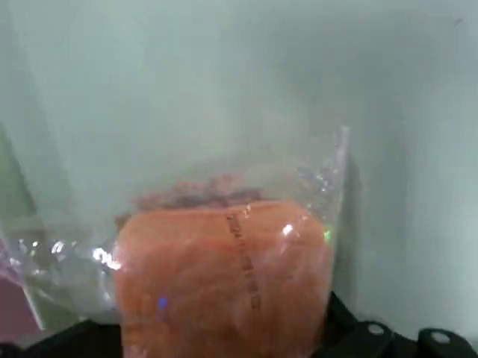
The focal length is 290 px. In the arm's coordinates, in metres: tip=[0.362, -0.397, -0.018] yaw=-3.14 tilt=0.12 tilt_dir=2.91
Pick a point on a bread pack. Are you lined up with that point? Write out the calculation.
Bread pack: pixel (224, 276)
Where the gripper would land: (224, 276)
Offset right in the image: about -0.002 m
Offset up in the image: about 0.026 m
Image right, in the arm's axes = (cos(yaw), sin(yaw)) = (cos(-3.14), sin(-3.14)) = (-1.000, -0.002)
Image up, in the arm's axes = (-sin(yaw), cos(yaw)) = (0.002, -1.000)
Move = offset right * image right + offset up * image up = -0.002 * (-1.000, -0.002) + 0.026 * (0.002, -1.000) = (0.002, -0.026) m
New position = tip + move = (0.362, -0.397) + (0.002, -0.026) = (0.364, -0.423) m
Length of the move = sqrt(0.002^2 + (-0.026)^2) = 0.026 m
Lined up (within 0.02 m)? 0.026 >= 0.02, so no
